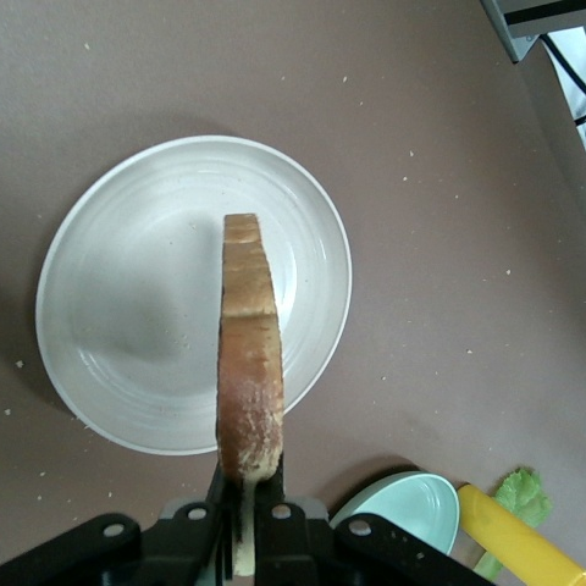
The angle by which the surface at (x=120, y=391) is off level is 15 deg.
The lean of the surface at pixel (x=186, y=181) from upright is 76 deg.
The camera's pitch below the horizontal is 53 deg.
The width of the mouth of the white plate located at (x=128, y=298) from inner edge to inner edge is 0.19 m.
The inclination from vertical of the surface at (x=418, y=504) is 71 deg.
